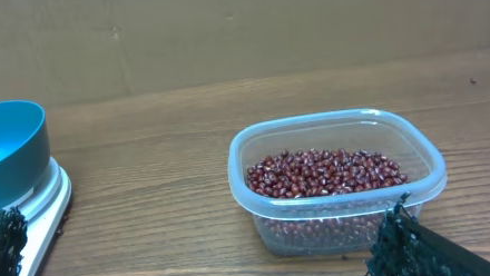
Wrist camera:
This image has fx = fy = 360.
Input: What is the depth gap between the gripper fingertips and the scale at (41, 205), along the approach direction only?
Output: The remaining forward travel before the fingers are even with the scale at (41, 205) is 20.3 cm.
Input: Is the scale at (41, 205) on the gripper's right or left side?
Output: Horizontally, the scale at (41, 205) is offset from the gripper to the left.
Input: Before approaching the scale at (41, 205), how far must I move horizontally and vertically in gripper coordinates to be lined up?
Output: The alignment correction needed for the scale at (41, 205) in the tool frame is 15.9 cm left and 17.1 cm down.
